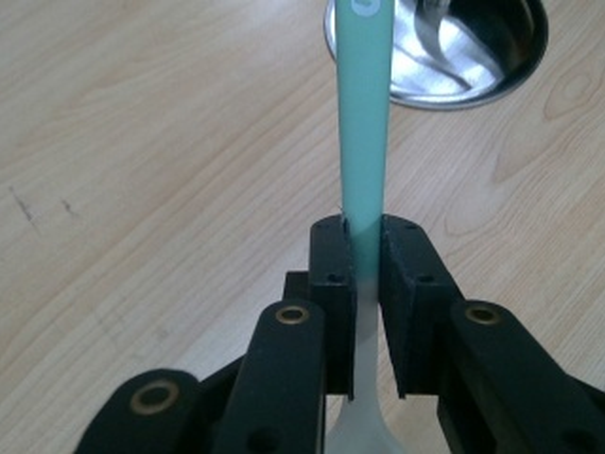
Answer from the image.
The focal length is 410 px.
pixel 505,116 behind pixel 51,409 (depth) ... 3.6 cm
the teal-handled utensil at pixel 365,104 behind pixel 481,345 (depth) ... 2.1 cm
pixel 454,152 camera depth ... 23.6 cm
line length the teal-handled utensil at pixel 365,104 to pixel 454,152 ... 17.1 cm
